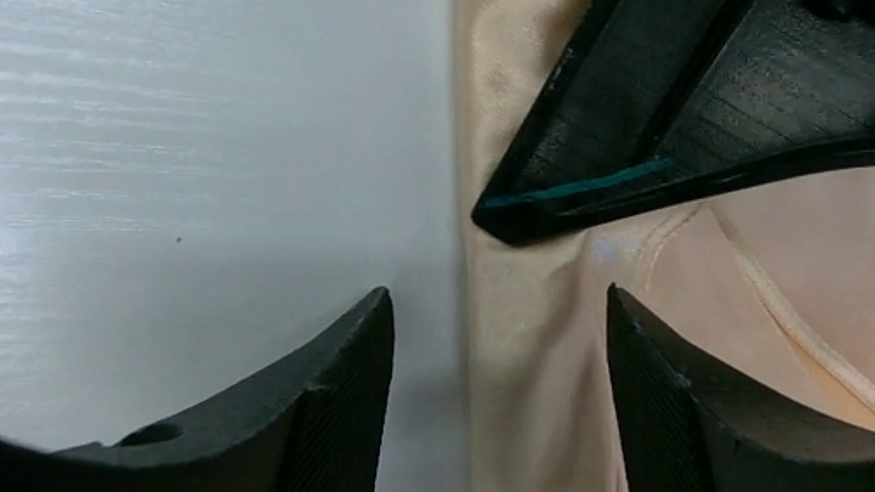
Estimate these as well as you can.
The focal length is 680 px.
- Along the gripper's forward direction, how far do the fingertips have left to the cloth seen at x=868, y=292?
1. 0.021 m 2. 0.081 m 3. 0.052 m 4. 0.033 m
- 3. 0.052 m
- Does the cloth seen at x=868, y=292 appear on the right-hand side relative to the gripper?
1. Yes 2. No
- 1. Yes
